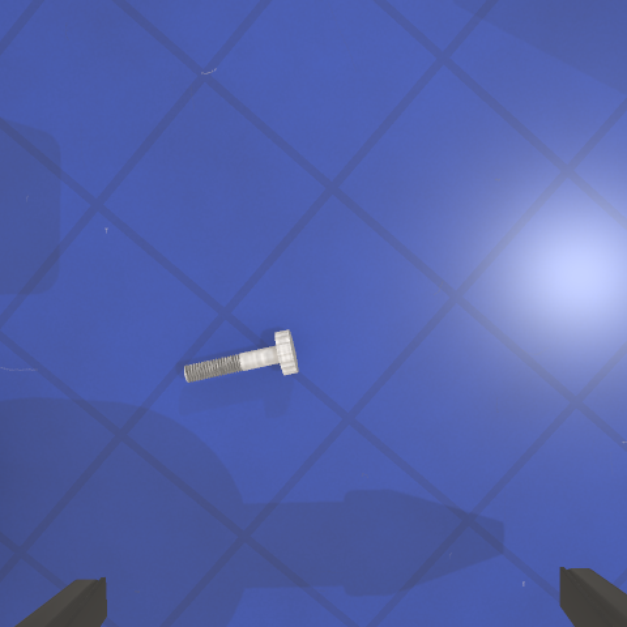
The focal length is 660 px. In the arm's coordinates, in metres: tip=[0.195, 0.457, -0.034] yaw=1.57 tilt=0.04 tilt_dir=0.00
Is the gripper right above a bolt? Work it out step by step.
Bolt: at (248, 361)
Going straight down, the gripper lands at: (332, 536)
Gap right in the image ≈ -0.022 m
Gap up in the image ≈ 0.053 m
Image right, in the arm's axes = (cos(yaw), sin(yaw)) = (cos(1.57), sin(1.57)) = (0.001, 1.000)
Image up, in the arm's axes = (-sin(yaw), cos(yaw)) = (-1.000, 0.001)
Move = gap right × image right + gap up × image up = -0.022 × (0.001, 1.000) + 0.053 × (-1.000, 0.001) = (-0.053, -0.022) m
Goal = tip + move = (0.195, 0.457) + (-0.053, -0.022) = (0.142, 0.435) m
Length of the move = √((-0.053)² + (-0.022)²) = 0.057 m
Lined up (within 0.02 m)? 0.057 ≥ 0.02, so no
